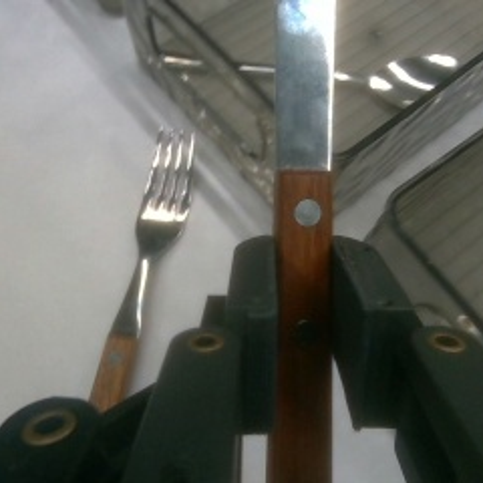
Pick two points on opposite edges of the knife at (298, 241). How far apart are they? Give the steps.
Actual size ≈ 1.1 cm
Opposite edges: (276, 241), (330, 241)
Size in pixels = 330 - 276 = 54 px
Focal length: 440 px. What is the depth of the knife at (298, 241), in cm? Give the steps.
Depth = focal length × actual size / size in pixels = 440 × 1.1 / 54 = 9.0 cm
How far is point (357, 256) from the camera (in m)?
0.09
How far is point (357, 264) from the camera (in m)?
0.08
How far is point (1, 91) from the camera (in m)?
0.25
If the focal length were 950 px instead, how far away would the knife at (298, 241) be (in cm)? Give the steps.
Depth = focal length × actual size / size in pixels = 950 × 1.1 / 54 = 19.4 cm
